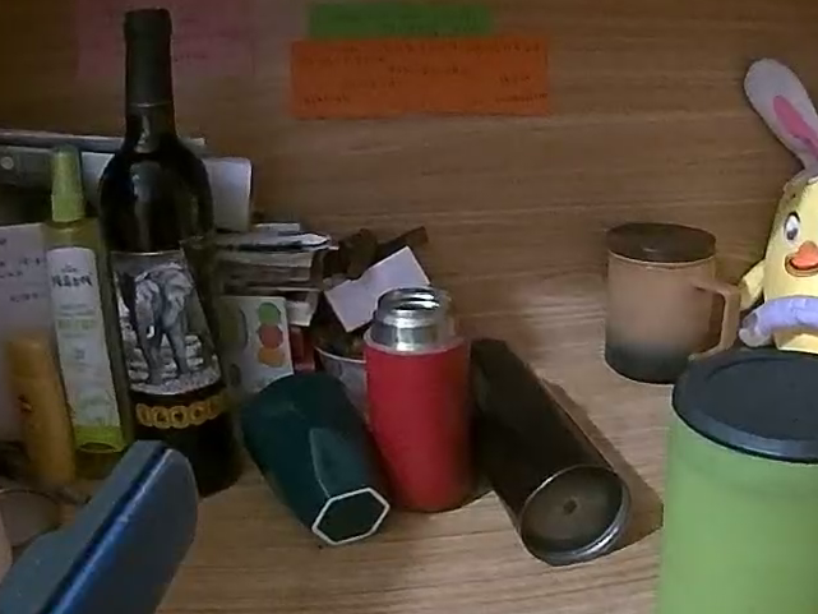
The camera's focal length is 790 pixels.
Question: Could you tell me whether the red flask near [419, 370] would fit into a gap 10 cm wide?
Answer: yes

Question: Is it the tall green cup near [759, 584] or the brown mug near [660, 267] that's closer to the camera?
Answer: the tall green cup

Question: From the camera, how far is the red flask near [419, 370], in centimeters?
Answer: 42 cm

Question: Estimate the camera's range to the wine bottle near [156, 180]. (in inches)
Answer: 16 in

